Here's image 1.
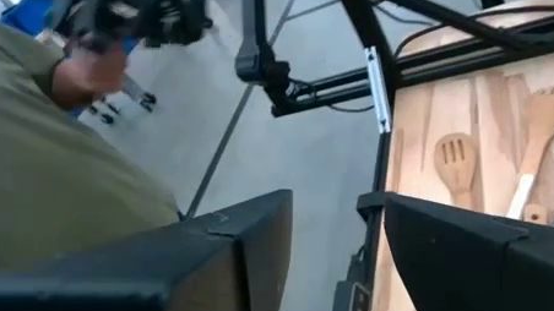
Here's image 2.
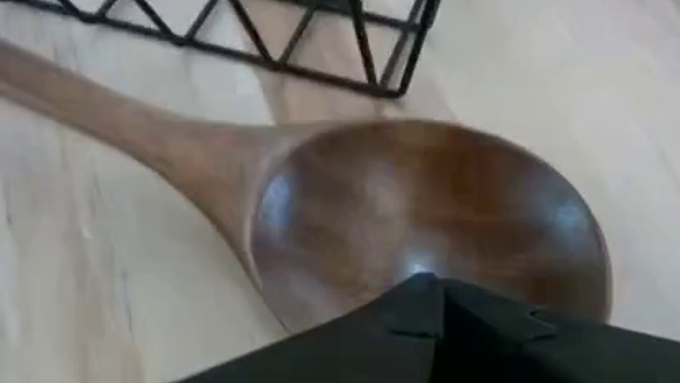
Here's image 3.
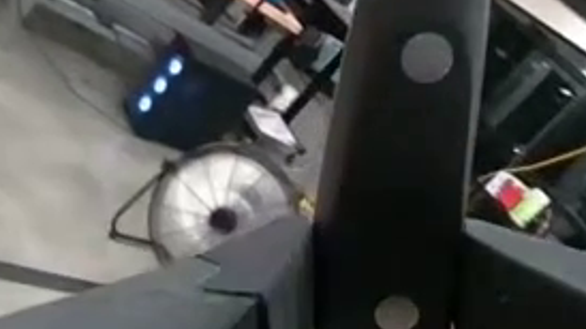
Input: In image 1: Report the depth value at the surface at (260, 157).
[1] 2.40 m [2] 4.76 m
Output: [1] 2.40 m
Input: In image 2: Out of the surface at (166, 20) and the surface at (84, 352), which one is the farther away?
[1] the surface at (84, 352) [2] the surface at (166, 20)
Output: [2] the surface at (166, 20)
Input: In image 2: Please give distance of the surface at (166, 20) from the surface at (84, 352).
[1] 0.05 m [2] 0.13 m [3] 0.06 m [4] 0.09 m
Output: [4] 0.09 m
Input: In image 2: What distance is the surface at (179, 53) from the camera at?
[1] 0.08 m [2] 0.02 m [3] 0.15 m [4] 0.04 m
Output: [3] 0.15 m
